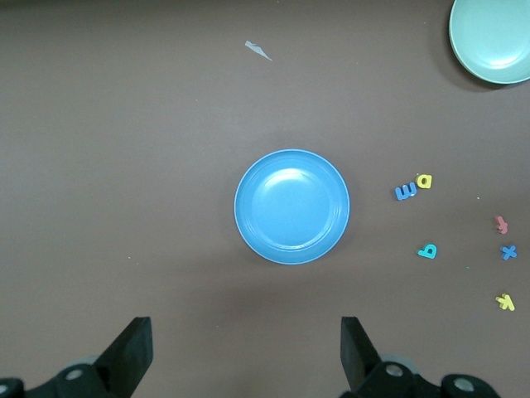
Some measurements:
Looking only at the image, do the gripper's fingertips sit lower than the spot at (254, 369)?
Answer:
No.
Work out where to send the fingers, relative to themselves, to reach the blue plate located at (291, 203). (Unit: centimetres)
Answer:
5.2 cm right; 2.5 cm up; 40.4 cm forward.
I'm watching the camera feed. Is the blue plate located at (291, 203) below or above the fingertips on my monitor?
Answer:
Above.
